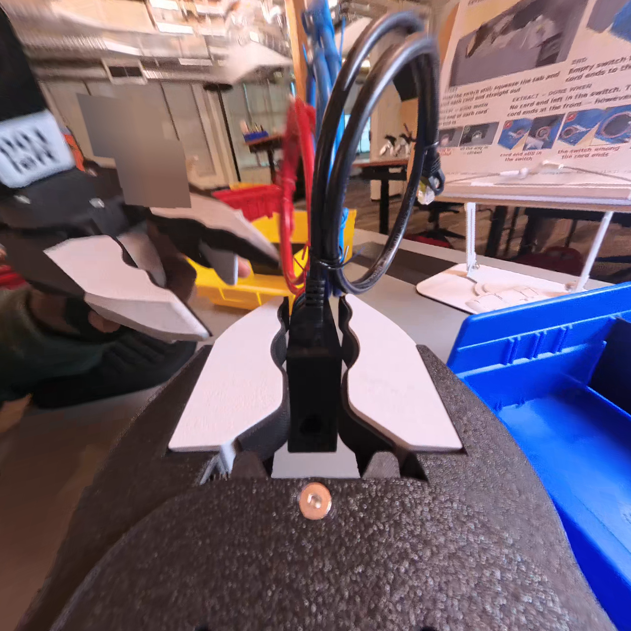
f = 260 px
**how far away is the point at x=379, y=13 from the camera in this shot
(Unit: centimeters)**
Maybe 360.1cm.

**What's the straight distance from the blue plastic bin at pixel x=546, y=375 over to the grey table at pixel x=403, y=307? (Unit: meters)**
The distance is about 0.203m.

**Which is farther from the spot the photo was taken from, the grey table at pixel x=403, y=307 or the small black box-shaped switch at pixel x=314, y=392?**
The grey table is farther.

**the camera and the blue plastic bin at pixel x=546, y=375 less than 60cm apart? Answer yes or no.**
Yes.

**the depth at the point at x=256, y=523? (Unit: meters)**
The camera is 0.047m from the point at x=256, y=523.

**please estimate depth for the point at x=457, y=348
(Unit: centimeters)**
Somewhere near 20.4cm.

